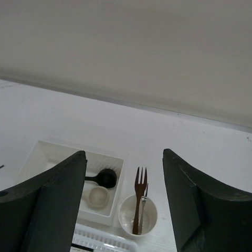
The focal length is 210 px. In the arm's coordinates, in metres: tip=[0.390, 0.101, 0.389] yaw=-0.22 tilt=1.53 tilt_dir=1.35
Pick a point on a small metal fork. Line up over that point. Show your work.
Small metal fork: at (142, 209)
Going straight down, the gripper lands at: (121, 238)
Error right in the image ≈ 0.042 m
Error up in the image ≈ 0.049 m
Image right, in the arm's axes = (cos(yaw), sin(yaw)) = (cos(-0.22), sin(-0.22)) = (0.976, -0.218)
Image up, in the arm's axes = (-sin(yaw), cos(yaw)) = (0.218, 0.976)
Move = error right · image right + error up · image up = 0.042 · (0.976, -0.218) + 0.049 · (0.218, 0.976) = (0.052, 0.039) m
New position = tip + move = (0.390, 0.101) + (0.052, 0.039) = (0.442, 0.140) m
Length of the move = √(0.052² + 0.039²) = 0.065 m
Already lined up (within 0.02 m)? 0.065 ≥ 0.02, so no
